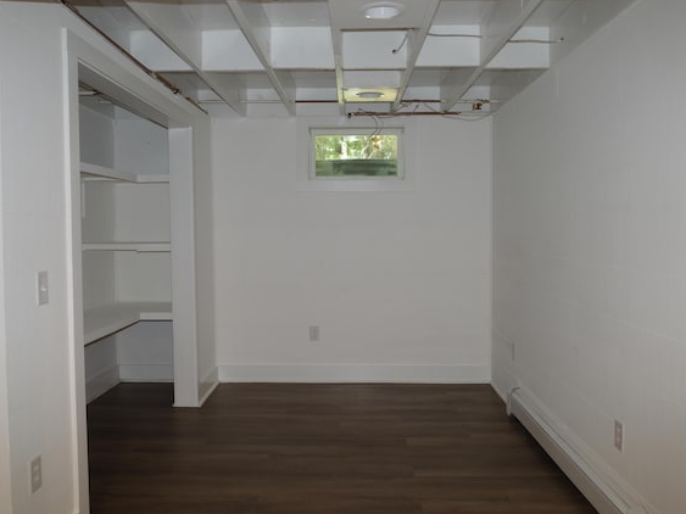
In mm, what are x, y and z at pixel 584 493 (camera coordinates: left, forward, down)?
(-1142, 2577, 1122)

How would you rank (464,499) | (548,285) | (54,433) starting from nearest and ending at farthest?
(54,433), (464,499), (548,285)

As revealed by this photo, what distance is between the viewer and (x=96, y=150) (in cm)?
428

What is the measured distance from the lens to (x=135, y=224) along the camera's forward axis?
15.0 ft

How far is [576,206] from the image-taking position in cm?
283

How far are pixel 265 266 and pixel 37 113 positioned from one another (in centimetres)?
268

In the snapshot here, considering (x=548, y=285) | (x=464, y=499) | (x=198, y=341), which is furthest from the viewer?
(x=198, y=341)

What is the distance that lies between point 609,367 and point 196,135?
10.4 ft

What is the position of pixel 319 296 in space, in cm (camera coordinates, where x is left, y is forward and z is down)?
(20, 460, 34)

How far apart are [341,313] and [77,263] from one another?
2.61 metres

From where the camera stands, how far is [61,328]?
2194 millimetres

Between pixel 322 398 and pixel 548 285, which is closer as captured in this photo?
pixel 548 285

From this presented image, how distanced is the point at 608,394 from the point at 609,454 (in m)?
0.28

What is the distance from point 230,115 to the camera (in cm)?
446

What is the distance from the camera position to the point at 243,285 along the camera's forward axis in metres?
4.59

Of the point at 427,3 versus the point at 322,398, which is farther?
the point at 322,398

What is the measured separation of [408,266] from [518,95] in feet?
5.20

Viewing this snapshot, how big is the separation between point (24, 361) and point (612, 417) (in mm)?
2467

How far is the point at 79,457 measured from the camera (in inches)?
91.0

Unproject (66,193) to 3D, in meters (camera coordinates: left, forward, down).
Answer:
(1.15, 2.23, -0.27)

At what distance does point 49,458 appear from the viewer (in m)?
2.11

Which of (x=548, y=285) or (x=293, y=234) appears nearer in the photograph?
(x=548, y=285)

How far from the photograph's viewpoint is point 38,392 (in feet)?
6.65
